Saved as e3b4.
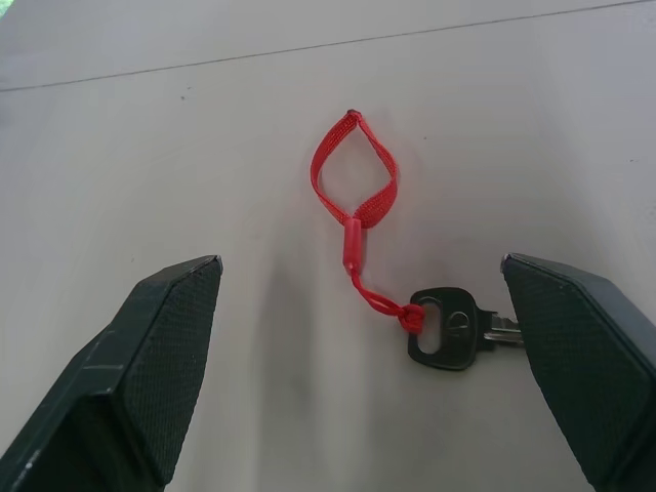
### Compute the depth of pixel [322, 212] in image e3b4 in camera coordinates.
14.1 cm.

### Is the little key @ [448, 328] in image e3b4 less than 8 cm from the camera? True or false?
False.

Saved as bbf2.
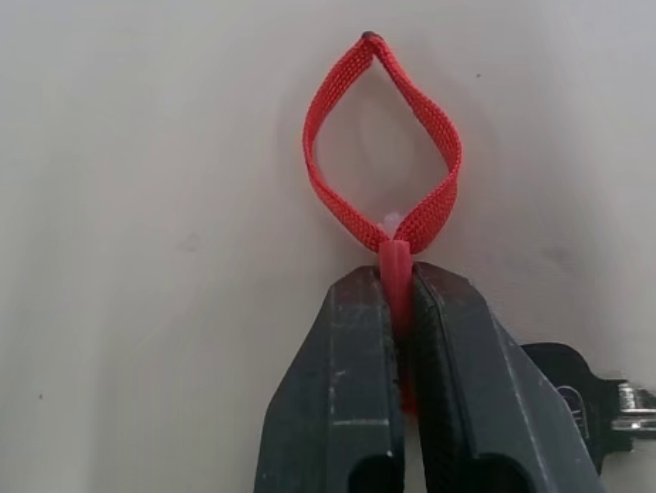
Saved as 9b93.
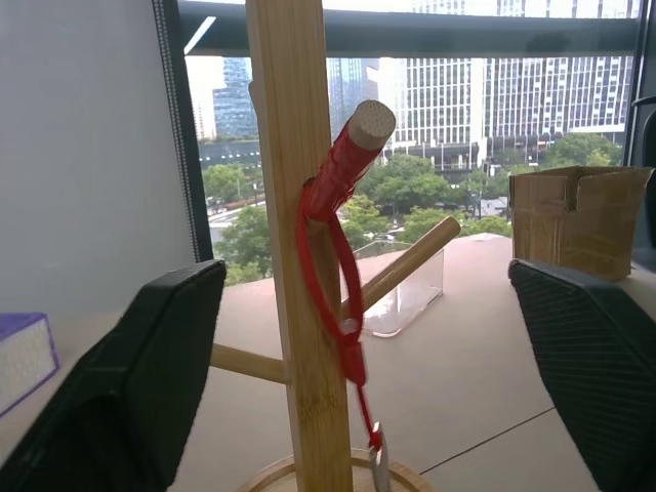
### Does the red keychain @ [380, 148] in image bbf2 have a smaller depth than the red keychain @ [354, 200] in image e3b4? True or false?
True.

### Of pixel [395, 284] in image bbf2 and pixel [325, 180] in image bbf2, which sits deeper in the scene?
Pixel [325, 180] in image bbf2.

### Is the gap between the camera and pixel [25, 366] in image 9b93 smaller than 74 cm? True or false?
True.

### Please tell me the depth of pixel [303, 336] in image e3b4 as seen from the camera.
12.2 cm.

